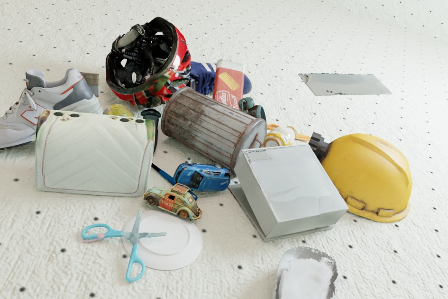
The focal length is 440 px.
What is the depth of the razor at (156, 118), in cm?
96.1
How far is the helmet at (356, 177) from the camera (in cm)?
95.2
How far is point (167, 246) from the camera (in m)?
0.72
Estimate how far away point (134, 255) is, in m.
0.68
